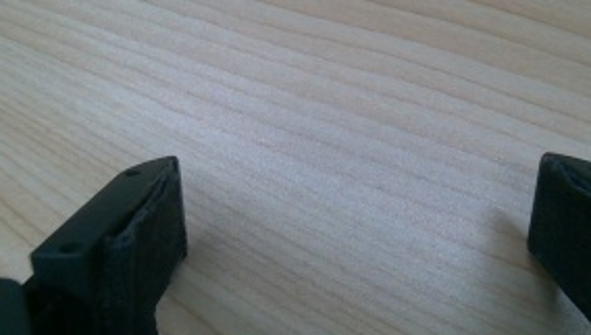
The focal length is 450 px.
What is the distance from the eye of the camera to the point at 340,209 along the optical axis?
11.1 cm

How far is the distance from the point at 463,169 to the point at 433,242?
0.019 meters

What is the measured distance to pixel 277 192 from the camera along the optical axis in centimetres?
11.3

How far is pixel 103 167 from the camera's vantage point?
4.69 inches

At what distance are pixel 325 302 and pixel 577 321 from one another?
2.18 inches

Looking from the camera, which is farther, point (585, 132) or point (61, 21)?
point (61, 21)

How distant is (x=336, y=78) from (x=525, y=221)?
0.060 meters

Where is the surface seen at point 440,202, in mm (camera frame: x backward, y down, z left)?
(-110, 9, -36)

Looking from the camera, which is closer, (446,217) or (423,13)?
(446,217)

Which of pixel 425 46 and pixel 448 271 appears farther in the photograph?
pixel 425 46

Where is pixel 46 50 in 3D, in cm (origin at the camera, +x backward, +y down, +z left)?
(-13.6, -3.5, 7.4)

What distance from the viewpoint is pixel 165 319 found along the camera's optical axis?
104 mm

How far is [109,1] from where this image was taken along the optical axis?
14.3cm

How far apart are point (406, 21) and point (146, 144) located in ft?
0.265

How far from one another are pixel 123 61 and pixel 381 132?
0.077 meters

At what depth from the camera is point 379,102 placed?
4.62 inches

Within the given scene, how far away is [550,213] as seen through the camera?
8.2 cm

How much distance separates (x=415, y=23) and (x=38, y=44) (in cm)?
11.2

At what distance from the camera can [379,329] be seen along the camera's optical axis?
0.324ft

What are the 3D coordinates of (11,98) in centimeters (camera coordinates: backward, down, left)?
(-12.7, -1.9, 7.8)

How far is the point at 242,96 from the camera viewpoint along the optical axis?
12.2cm
